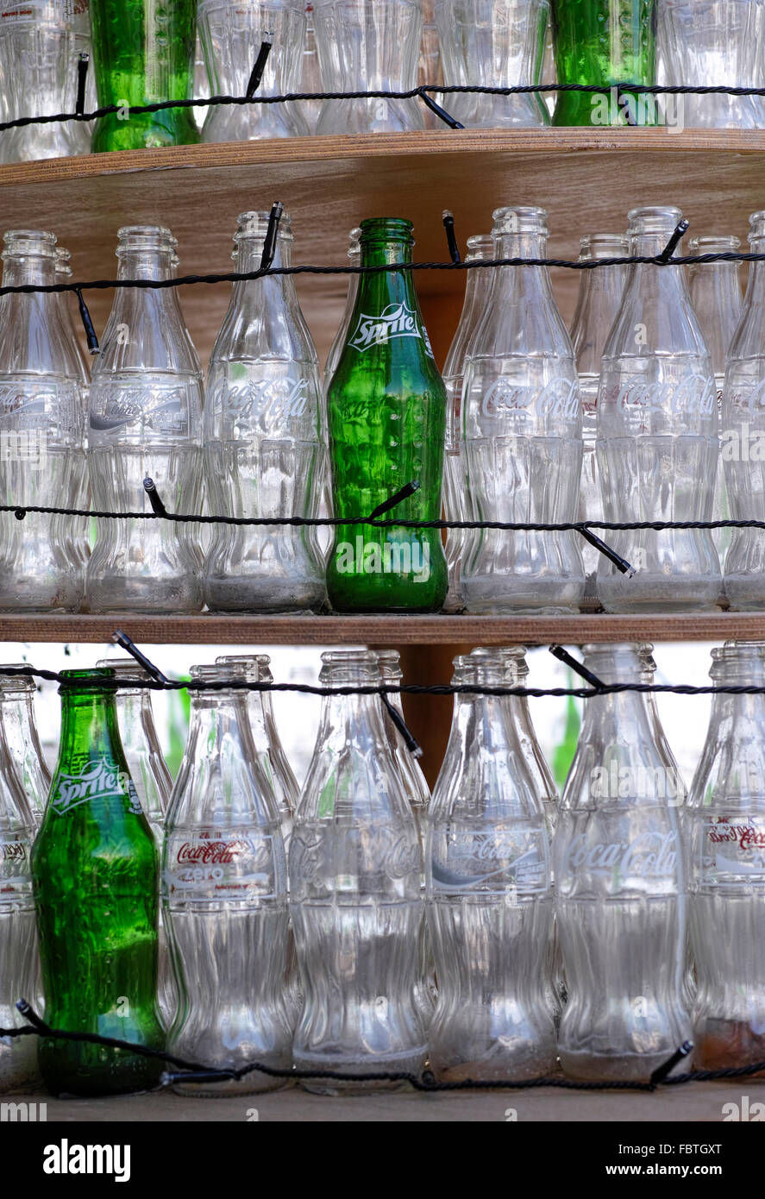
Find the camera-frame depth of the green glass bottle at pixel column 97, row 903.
About 92.3 cm.
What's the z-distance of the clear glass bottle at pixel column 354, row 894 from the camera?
89.9 cm.
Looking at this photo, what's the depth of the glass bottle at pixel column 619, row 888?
About 89.2 cm.
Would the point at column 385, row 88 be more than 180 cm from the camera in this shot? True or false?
false
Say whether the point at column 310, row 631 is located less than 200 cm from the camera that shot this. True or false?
true
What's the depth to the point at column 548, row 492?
Looks like 92.7 cm.
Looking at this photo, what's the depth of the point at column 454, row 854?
The depth is 89.9 cm.
